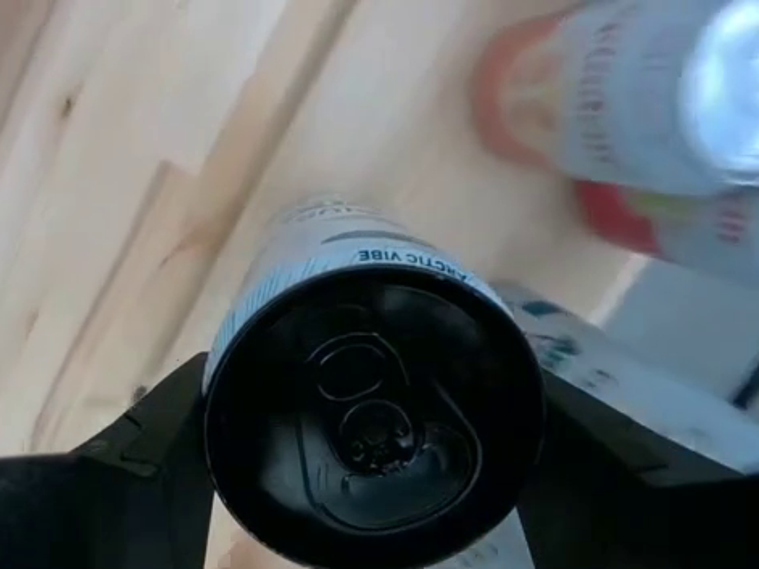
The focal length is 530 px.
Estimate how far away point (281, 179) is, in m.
0.24
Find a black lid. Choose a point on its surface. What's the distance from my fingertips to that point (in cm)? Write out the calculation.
Where the fingertips would meet: at (364, 383), depth ≈ 10.9 cm
Black lid: at (374, 424), depth ≈ 8.4 cm
Forward = object depth - fingertip depth = 8.4 - 10.9 = -2.5 cm
Right of the fingertips ≈ -0.1 cm
Down from the fingertips ≈ 0.2 cm
Distance = sqrt(forward^2 + right^2 + down^2) = sqrt((-2.5)^2 + (-0.1)^2 + 0.2^2) = 2.5 cm
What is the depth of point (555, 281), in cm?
28.2
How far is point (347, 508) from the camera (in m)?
0.08
